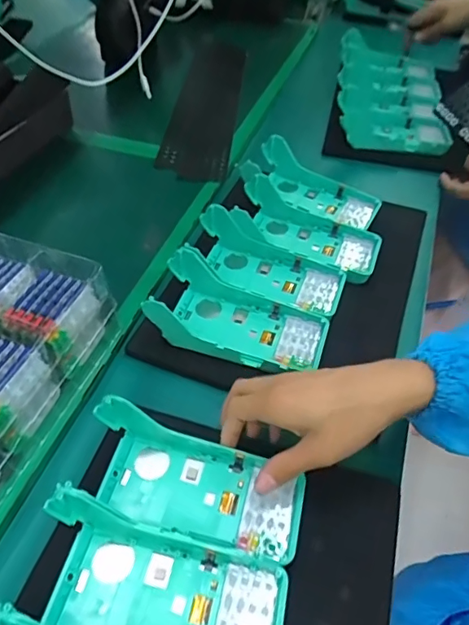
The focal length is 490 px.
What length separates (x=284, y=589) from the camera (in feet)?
1.077

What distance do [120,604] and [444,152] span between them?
71.3cm

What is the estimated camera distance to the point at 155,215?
0.600m

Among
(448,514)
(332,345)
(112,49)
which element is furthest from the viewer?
(448,514)

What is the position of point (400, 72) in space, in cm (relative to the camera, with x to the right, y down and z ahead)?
(31.0, -44.8, 91.5)

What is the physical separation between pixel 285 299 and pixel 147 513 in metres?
0.251

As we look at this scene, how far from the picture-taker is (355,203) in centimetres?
61.6

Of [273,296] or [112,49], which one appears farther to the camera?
[112,49]

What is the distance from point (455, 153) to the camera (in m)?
0.699

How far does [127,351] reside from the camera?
0.485 m

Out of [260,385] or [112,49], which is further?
[112,49]

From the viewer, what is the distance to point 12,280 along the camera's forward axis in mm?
441

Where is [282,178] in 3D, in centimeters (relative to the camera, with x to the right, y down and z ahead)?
(6.5, -18.2, 66.3)

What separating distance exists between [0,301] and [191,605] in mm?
292

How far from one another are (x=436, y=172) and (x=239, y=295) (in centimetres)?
40.5

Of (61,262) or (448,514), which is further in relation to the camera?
(448,514)

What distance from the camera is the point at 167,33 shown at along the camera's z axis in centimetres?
103.4

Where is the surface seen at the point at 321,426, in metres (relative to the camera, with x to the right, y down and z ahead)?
(0.061, 0.080, 0.341)

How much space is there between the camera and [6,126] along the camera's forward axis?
63.8 centimetres

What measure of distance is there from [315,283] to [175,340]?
0.548 feet

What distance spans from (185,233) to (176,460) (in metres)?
0.286

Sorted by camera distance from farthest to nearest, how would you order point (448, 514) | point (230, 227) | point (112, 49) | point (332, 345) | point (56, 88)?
1. point (448, 514)
2. point (112, 49)
3. point (56, 88)
4. point (230, 227)
5. point (332, 345)

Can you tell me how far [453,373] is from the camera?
0.348 meters
